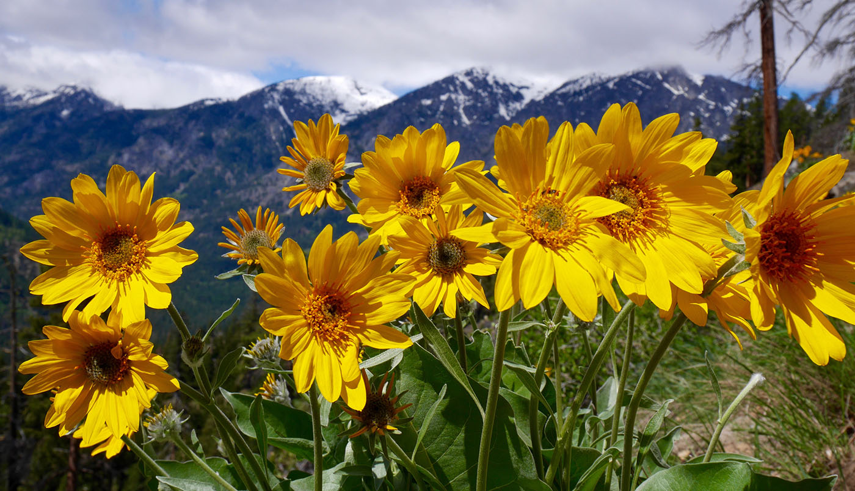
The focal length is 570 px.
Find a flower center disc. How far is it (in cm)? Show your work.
Location: (788, 247)
Endpoints: (780, 213), (794, 280)
Size in pixels = sqrt((794 - 780)^2 + (280 - 213)^2) = 68 px
Real size: about 2.4 cm
Distance from the camera = focal length * real size / size in pixels = 570 * 2.4 / 68 = 20.1 cm
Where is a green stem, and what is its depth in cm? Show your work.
Location: (582, 391)
Endpoints: (546, 483), (626, 300)
Size in pixels = sqrt((626 - 546)^2 + (483 - 300)^2) = 200 px
Real size: about 7.7 cm
Distance from the camera = focal length * real size / size in pixels = 570 * 7.7 / 200 = 21.9 cm
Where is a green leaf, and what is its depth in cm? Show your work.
Location: (444, 352)
Endpoints: (412, 305), (483, 416)
Size in pixels = sqrt((483 - 412)^2 + (416 - 305)^2) = 132 px
Real size: about 4.7 cm
Distance from the camera = focal length * real size / size in pixels = 570 * 4.7 / 132 = 20.3 cm
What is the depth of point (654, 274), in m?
0.19
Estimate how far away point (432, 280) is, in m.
0.26
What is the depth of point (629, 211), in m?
0.20
